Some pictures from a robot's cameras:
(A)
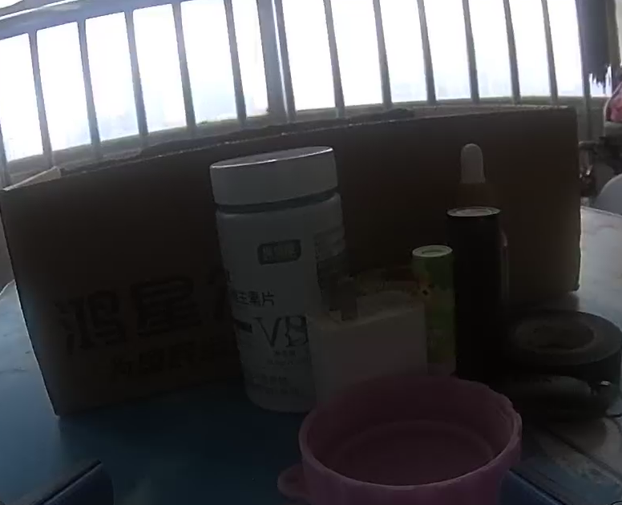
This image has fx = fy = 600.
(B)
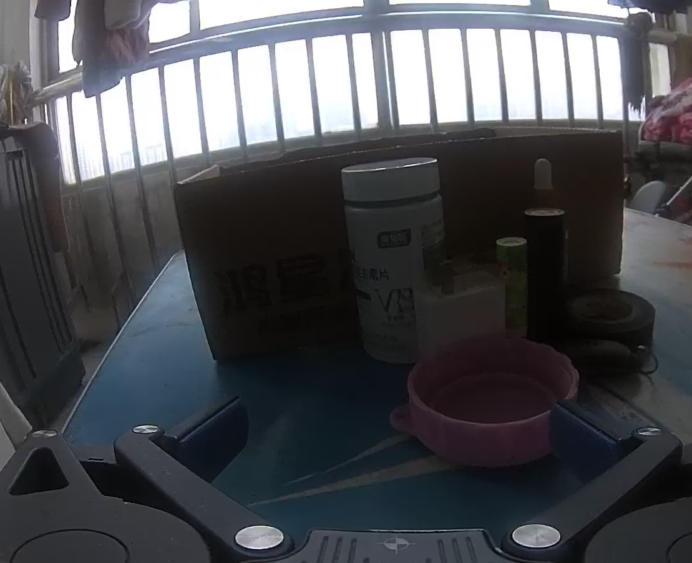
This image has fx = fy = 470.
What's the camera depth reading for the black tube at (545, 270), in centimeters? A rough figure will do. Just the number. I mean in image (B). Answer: 21
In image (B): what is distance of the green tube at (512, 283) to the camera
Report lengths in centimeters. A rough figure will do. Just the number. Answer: 22
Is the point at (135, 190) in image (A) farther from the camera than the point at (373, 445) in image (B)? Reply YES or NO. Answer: YES
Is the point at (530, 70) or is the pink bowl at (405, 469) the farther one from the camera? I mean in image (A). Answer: point at (530, 70)
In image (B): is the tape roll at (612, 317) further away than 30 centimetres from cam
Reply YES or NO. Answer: NO
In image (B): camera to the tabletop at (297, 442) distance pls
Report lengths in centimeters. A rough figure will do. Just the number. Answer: 20
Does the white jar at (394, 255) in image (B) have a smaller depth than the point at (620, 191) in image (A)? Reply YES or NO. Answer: YES
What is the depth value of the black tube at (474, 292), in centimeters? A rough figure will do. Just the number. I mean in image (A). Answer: 23
